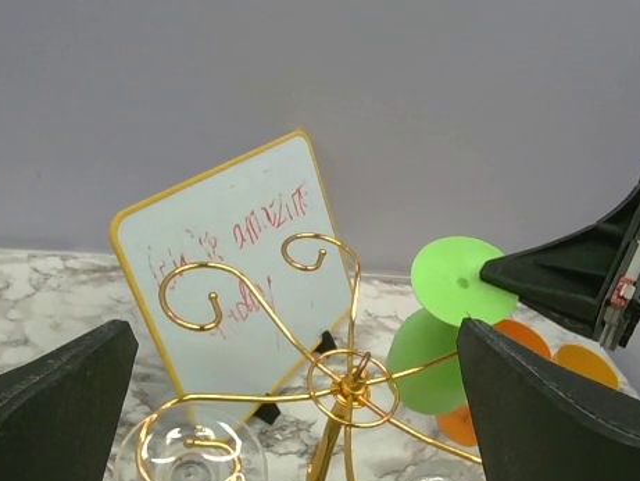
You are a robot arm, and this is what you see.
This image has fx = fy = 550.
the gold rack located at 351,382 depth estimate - 0.319 m
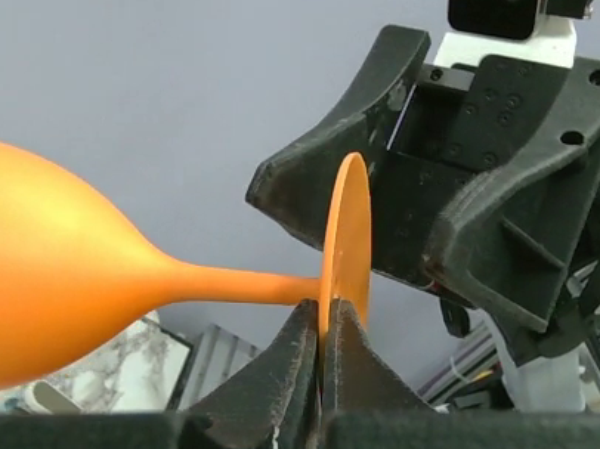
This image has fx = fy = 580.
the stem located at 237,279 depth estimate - 0.157 m
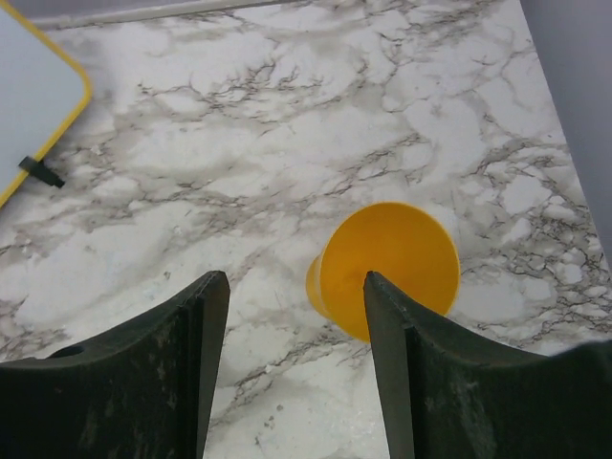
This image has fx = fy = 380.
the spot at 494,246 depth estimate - 0.396 m
